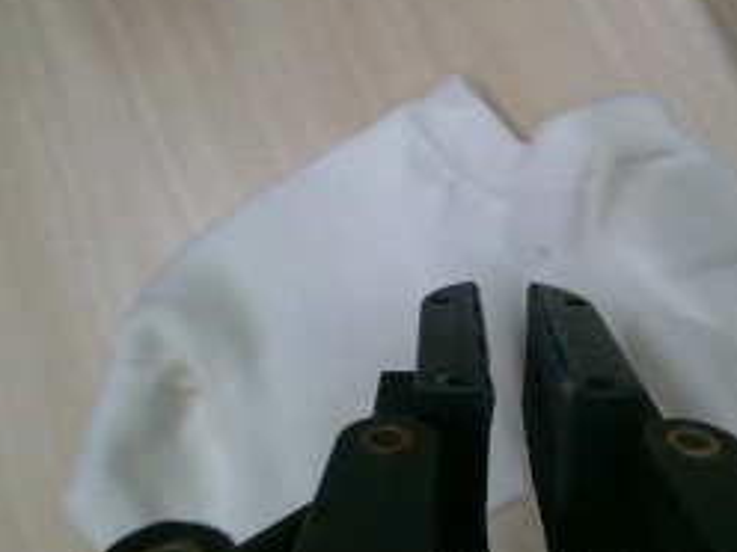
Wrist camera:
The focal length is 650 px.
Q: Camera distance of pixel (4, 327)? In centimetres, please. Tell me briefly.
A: From the lens, pixel (4, 327) is about 16.2 cm away.
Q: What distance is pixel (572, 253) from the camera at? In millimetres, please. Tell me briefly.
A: Along the camera's viewing axis, pixel (572, 253) is 117 mm out.
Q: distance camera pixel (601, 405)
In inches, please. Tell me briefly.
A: The camera is separated from pixel (601, 405) by 2.6 in.
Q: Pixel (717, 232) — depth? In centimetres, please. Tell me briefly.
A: Seen from the camera, pixel (717, 232) lies at a depth of 12.4 cm.
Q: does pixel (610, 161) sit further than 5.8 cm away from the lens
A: Yes
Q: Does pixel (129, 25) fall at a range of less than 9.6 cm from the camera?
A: No
